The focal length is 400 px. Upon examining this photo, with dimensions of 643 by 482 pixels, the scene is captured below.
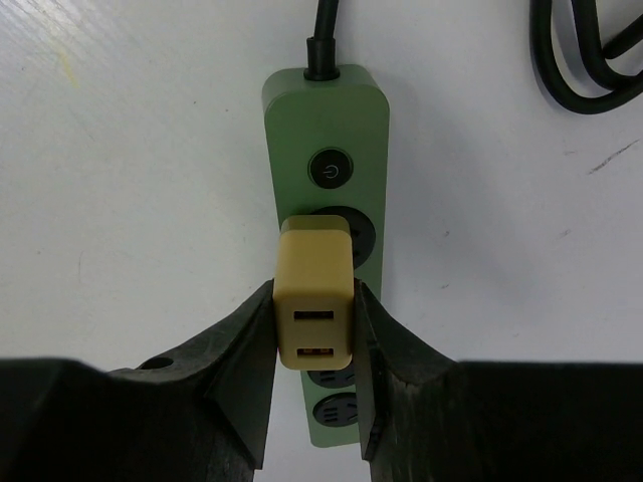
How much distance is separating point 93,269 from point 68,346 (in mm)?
63

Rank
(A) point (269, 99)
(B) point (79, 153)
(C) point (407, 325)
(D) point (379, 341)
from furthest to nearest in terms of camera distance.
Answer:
(C) point (407, 325) → (B) point (79, 153) → (A) point (269, 99) → (D) point (379, 341)

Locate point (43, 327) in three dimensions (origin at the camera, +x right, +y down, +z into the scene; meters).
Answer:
(-0.155, 0.048, 0.212)

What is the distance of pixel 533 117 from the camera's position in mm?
180

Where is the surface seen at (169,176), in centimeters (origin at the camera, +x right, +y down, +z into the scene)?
(-7.0, -2.7, 17.2)

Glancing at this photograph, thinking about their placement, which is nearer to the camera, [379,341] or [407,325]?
[379,341]

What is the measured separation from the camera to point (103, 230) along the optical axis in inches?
7.18

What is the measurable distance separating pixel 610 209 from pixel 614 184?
17mm

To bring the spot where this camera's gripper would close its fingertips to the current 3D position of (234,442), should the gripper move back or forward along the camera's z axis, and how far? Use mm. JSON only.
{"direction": "back", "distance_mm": 76}

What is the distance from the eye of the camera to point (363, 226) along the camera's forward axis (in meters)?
0.161

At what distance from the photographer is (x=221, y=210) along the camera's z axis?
18.5 cm

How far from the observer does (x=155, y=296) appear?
8.27 inches

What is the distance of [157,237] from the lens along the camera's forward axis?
0.189 meters

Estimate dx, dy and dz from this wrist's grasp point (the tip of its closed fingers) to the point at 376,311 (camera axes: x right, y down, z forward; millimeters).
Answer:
(18, 1, -43)

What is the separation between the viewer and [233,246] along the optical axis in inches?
7.80

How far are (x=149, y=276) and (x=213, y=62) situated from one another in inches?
4.43

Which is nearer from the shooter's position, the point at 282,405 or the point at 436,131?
the point at 436,131

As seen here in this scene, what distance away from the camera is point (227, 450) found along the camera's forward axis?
6.8 cm

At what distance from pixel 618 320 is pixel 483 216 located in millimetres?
166

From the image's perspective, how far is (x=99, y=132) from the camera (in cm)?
15.6

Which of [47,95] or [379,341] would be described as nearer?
[379,341]

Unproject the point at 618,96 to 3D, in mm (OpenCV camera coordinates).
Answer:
(121, -59, 164)

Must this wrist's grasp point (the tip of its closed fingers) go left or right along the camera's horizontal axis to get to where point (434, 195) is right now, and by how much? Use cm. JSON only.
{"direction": "right", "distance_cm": 5.8}

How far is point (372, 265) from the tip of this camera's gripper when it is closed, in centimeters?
4.0

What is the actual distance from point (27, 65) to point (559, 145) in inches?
8.88

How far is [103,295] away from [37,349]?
2.35 inches

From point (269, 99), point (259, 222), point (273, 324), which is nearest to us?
point (273, 324)
